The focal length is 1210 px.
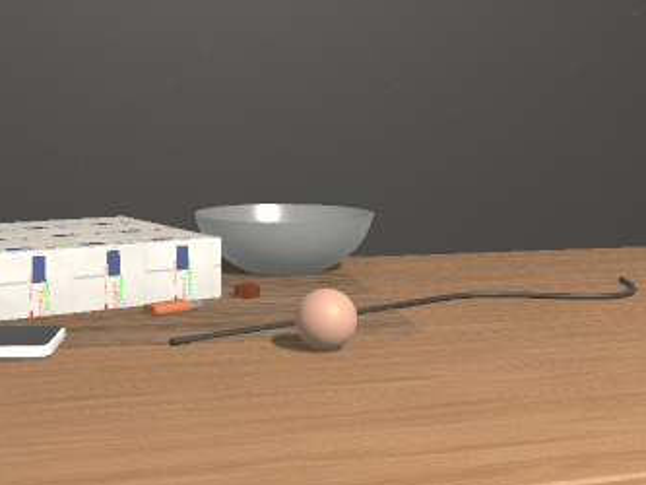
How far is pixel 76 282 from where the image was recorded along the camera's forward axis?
957 millimetres

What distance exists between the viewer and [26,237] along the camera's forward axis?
101.7 centimetres

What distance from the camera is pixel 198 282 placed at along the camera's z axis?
1.017 metres

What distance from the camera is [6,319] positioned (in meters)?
0.930

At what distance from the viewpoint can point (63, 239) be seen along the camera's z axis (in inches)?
39.61

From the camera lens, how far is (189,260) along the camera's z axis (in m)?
1.010

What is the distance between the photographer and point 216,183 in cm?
153.7

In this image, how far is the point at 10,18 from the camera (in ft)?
4.736

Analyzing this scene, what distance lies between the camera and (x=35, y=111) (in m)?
1.465
